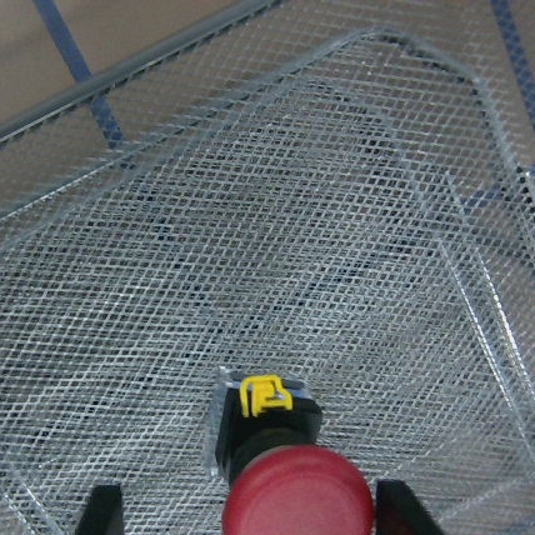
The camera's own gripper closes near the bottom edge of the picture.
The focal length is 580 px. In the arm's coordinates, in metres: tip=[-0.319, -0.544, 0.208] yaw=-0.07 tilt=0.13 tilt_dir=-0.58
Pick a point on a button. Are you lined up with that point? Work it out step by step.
Button: pixel (295, 505)
Spot straight below the gripper: (247, 509)
Error right in the image ≈ 0.013 m
Error up in the image ≈ 0.002 m
Image right, in the arm's axes = (cos(yaw), sin(yaw)) = (cos(-0.07), sin(-0.07)) = (0.998, -0.070)
Image up, in the arm's axes = (-sin(yaw), cos(yaw)) = (0.070, 0.998)
Move = error right × image right + error up × image up = 0.013 × (0.998, -0.070) + 0.002 × (0.070, 0.998) = (0.013, 0.001) m
New position = tip + move = (-0.319, -0.544) + (0.013, 0.001) = (-0.306, -0.543) m
Distance to move = √(0.013² + 0.001²) = 0.013 m
Lined up (within 0.02 m)? 0.013 < 0.02, so yes
